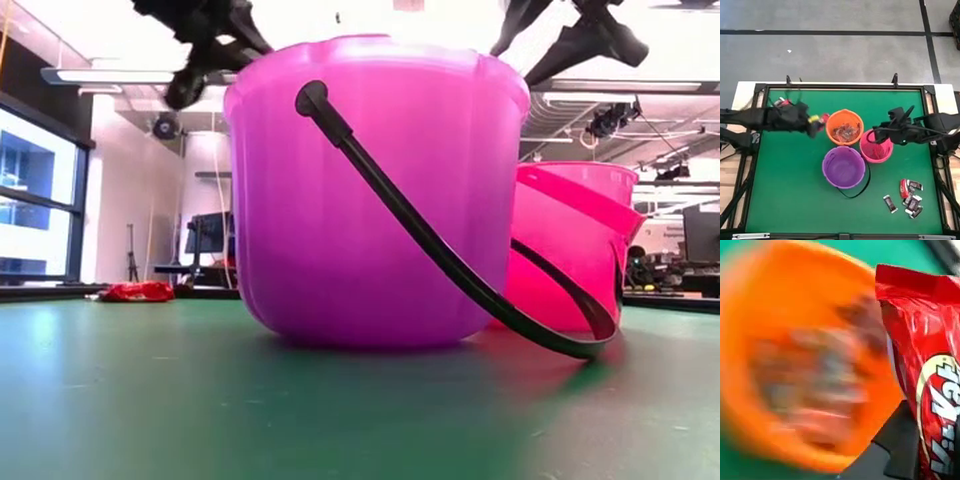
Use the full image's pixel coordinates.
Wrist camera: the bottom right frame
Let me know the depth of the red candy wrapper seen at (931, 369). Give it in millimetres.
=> 86 mm
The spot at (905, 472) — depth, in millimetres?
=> 62 mm
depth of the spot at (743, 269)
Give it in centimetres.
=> 21.3 cm
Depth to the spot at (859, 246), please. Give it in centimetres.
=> 49.8 cm
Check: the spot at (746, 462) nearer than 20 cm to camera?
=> Nope
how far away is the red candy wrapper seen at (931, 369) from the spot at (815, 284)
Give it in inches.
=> 8.1 in
